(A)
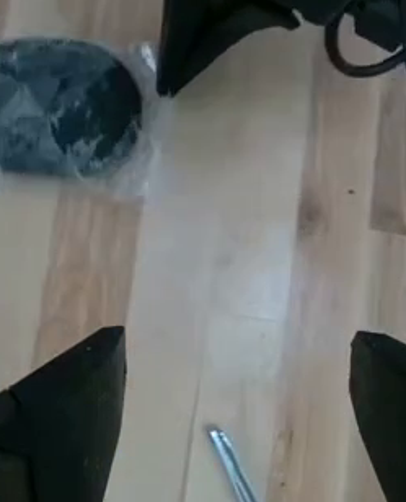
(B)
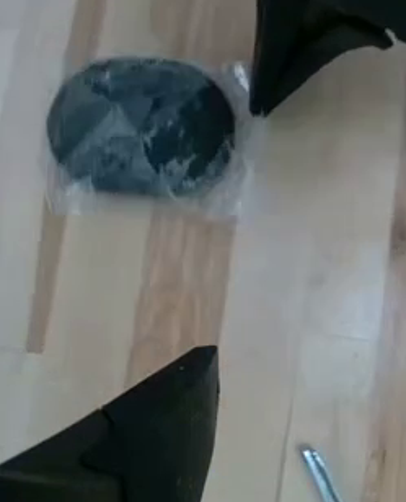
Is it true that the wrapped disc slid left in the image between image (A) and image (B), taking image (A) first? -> no
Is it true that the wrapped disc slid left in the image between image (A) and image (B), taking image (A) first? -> no
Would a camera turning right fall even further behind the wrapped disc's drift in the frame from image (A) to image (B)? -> no
